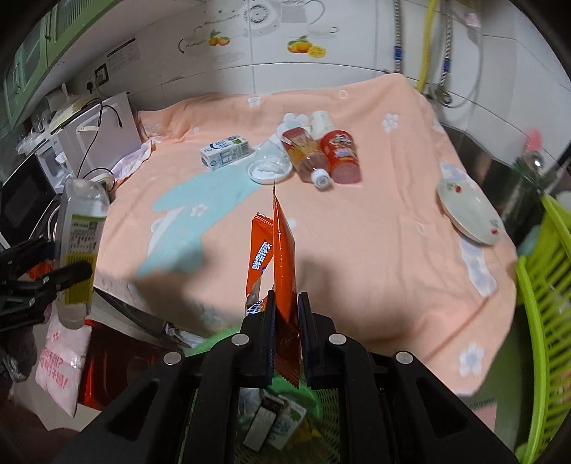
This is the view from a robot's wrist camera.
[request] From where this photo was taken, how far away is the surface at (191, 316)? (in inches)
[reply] 11.9 inches
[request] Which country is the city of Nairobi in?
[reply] Nairobi is in Kenya.
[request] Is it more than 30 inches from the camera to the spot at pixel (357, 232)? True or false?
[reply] false
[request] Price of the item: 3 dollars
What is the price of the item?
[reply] The item costs 3 dollars.
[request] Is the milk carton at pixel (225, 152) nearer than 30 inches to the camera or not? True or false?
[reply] true
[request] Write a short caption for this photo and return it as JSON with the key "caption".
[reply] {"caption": "A robot gripper over a kitchen table with a peach floral tablecloth"}
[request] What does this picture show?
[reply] It shows a kitchen table with a peach floral cloth, holding bottles, a small box and a plate, with dark robot grippers in the foreground.
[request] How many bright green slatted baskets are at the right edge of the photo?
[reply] Just one
